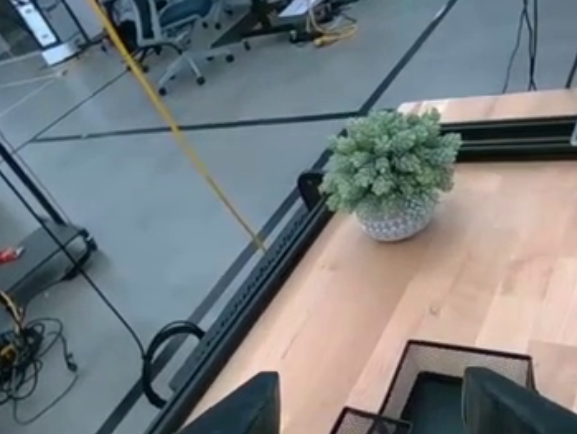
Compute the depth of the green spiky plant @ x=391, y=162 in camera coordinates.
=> 569mm
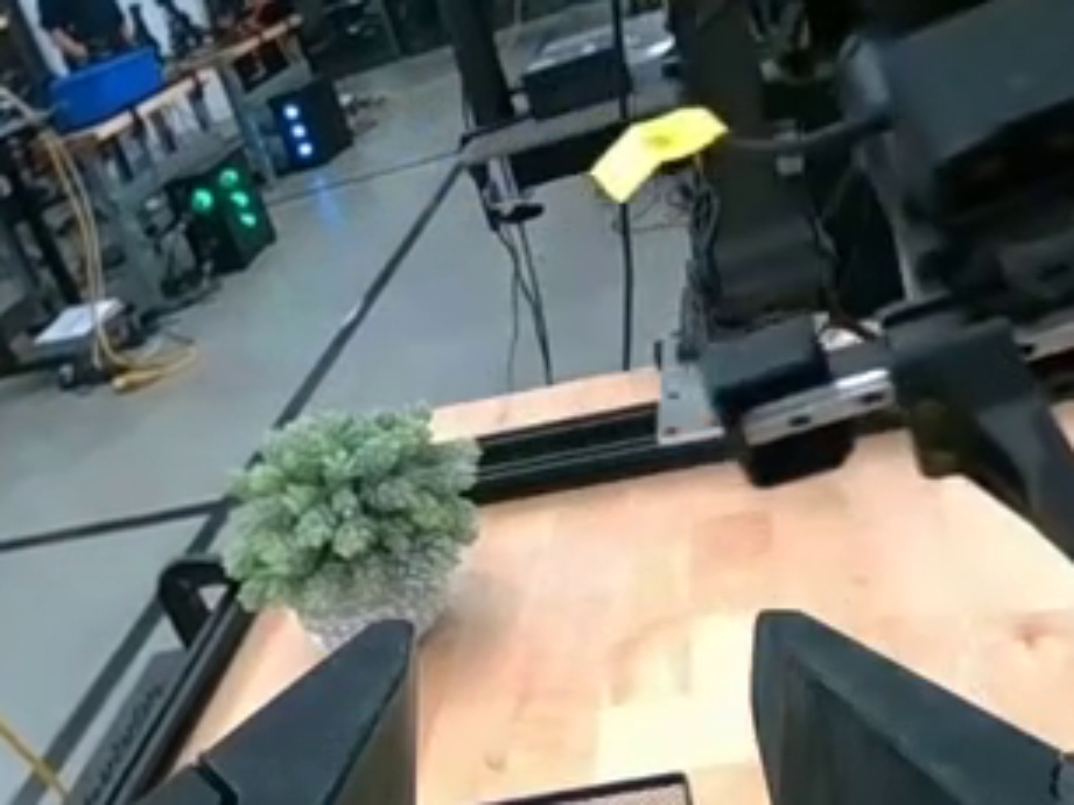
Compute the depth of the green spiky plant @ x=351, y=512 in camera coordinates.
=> 627mm
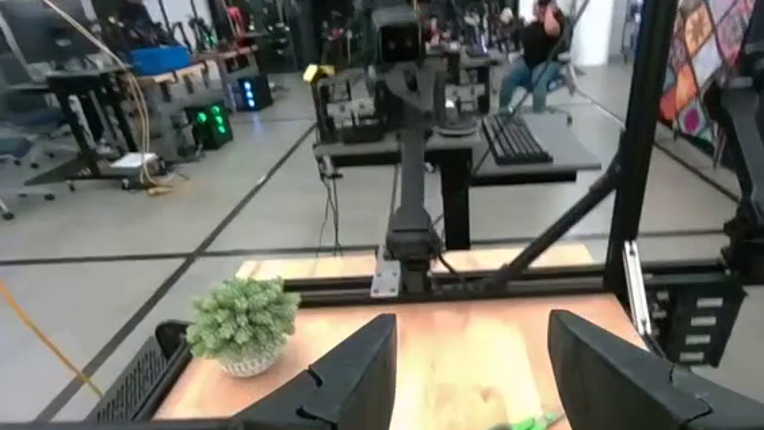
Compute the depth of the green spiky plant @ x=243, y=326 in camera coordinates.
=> 602mm
